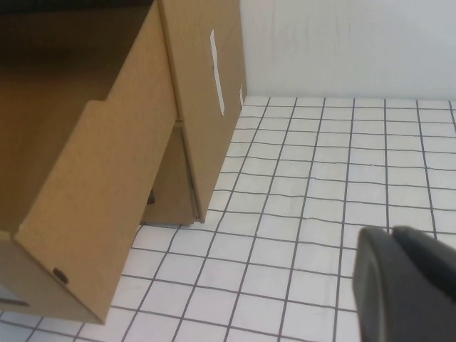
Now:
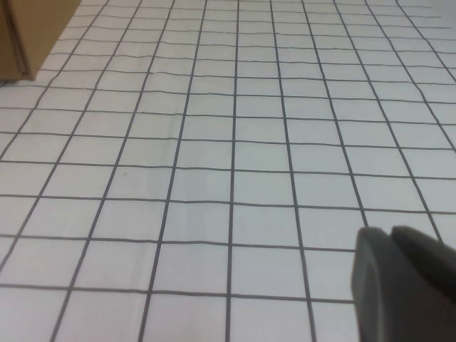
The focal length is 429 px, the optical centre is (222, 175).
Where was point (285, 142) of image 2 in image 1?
hidden
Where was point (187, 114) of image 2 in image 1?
[341, 275]
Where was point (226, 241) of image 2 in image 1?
out of view
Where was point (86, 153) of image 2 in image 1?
[253, 317]
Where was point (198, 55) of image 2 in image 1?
[348, 195]
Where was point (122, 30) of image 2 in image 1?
[275, 161]
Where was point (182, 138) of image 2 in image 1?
[339, 307]
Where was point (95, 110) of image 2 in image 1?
[257, 262]
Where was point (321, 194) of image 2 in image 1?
out of view
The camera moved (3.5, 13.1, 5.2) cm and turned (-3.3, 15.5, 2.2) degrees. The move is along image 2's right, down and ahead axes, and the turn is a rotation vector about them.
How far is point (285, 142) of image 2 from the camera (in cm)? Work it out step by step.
Same point in image 1: hidden, so can't triangulate
Estimated depth ≈ 37.6 cm
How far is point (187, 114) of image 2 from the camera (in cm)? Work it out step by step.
Same point in image 1: (341, 275)
Lens distortion: small
Corrected for the turn = (341, 275) rotated by (3.3, -15.5, -2.2) degrees = (224, 244)
Parallax in y = 244 − 114 = 130 px
Pixels from centre = 244 − 175 = 69 px
Depth = (focal length × move down − pixels from centre × move ahead) / parallax = (429 × 13.1 − 69 × 5.2) / 130 = (5619.9 − 358.8) / 130 = 5261.1 / 130 = 40.5 cm
